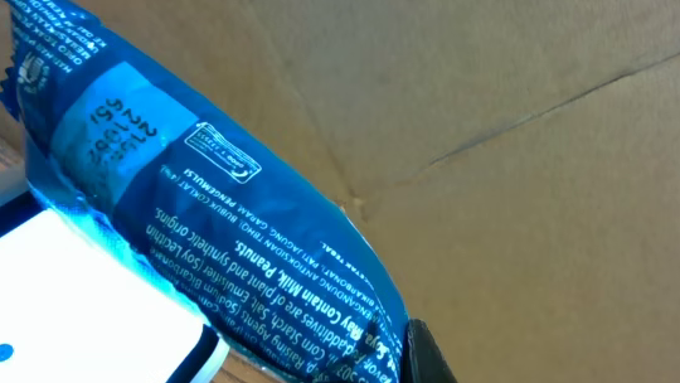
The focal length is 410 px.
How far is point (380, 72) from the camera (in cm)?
16.8
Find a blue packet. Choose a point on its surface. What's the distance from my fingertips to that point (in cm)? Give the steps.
Where the fingertips would meet: at (383, 342), depth ≈ 9.5 cm
Blue packet: at (159, 177), depth ≈ 7.1 cm
Forward = object depth - fingertip depth = 7.1 - 9.5 = -2.4 cm
Right of the fingertips ≈ -3.9 cm
Down from the fingertips ≈ -3.8 cm
Distance = √(forward² + right² + down²) = √((-2.4)² + (-3.9)² + (-3.8)²) = 6.0 cm
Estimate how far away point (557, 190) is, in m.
0.19
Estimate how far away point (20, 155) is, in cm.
19.4
